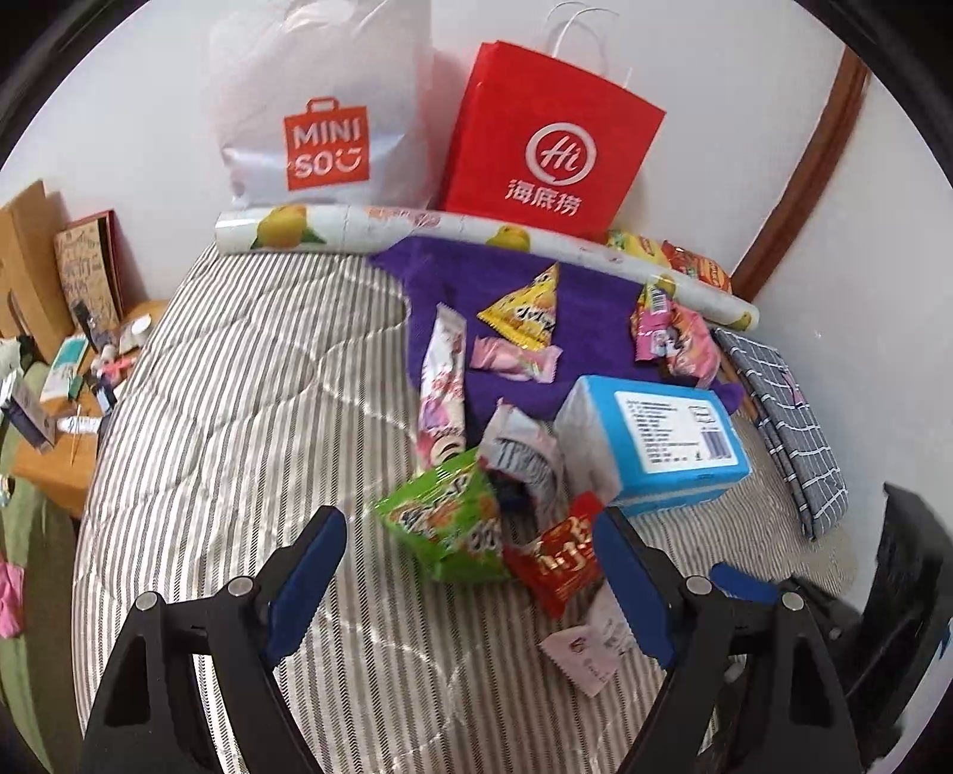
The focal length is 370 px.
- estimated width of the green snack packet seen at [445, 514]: 5 cm
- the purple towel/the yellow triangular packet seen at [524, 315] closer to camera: The yellow triangular packet
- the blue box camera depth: 22 cm
